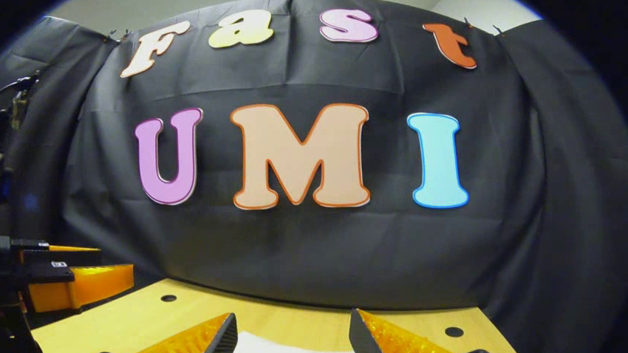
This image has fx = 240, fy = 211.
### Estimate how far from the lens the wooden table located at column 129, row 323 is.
338 mm.

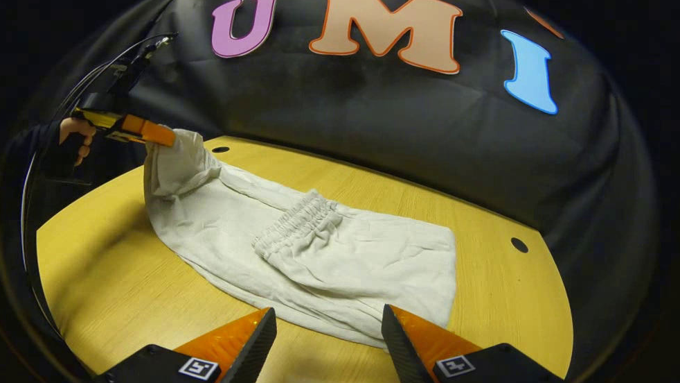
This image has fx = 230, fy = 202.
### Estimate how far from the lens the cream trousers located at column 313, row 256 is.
261 mm.

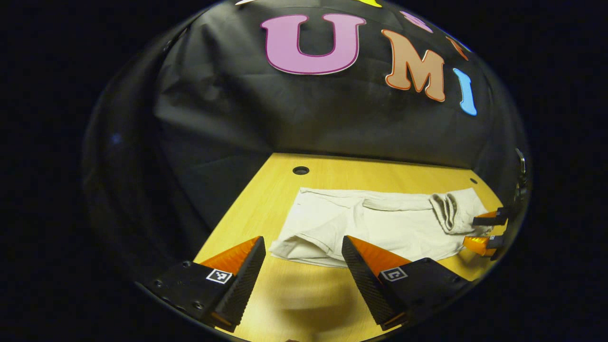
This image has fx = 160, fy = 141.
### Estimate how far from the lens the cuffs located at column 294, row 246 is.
220 mm.

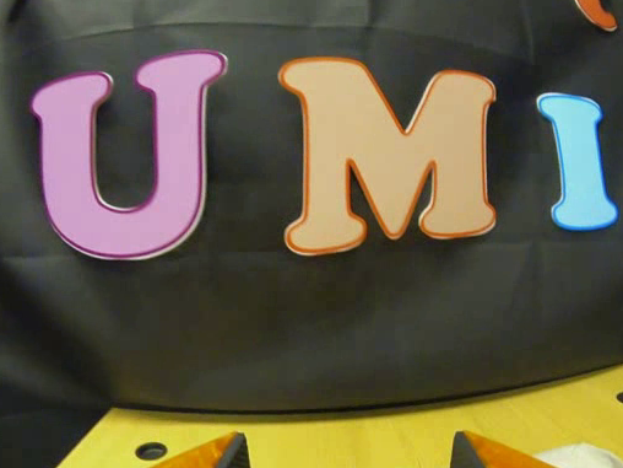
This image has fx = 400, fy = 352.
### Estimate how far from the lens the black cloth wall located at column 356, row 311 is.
552 mm.

